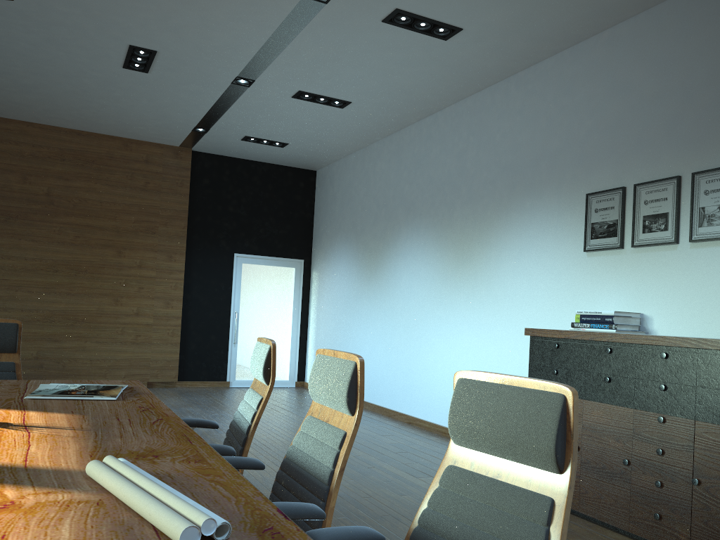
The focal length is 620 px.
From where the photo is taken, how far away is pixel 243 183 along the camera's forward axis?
10.1 metres

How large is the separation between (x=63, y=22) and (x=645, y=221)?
5183mm

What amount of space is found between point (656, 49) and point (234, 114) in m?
5.00

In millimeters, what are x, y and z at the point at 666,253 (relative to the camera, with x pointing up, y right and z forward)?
(326, 2211, 4486)

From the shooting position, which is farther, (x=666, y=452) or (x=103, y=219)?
(x=103, y=219)

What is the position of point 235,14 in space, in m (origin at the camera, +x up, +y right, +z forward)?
(2.37, -1.04, 5.20)

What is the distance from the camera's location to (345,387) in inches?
82.9

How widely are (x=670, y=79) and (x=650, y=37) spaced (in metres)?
0.42

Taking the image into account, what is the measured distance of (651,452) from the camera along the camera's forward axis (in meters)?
3.66

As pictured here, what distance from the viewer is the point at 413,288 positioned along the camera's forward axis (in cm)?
760

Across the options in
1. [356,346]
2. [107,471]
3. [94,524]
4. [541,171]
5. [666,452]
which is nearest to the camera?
[94,524]

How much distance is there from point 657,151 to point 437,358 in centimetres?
328

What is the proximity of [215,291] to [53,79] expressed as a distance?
3.93 metres

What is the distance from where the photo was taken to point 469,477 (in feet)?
5.31

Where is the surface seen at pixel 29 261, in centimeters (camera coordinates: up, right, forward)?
(51, -460, 868)

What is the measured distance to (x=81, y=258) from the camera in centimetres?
897

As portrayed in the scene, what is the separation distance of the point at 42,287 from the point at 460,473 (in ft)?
28.1

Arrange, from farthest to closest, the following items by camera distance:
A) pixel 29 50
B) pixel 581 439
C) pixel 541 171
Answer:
pixel 29 50
pixel 541 171
pixel 581 439

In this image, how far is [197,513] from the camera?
1.22 metres

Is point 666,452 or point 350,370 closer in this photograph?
point 350,370

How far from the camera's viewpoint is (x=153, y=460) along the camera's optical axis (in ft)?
6.00

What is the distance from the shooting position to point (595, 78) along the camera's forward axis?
5.19 meters

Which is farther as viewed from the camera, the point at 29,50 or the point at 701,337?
the point at 29,50
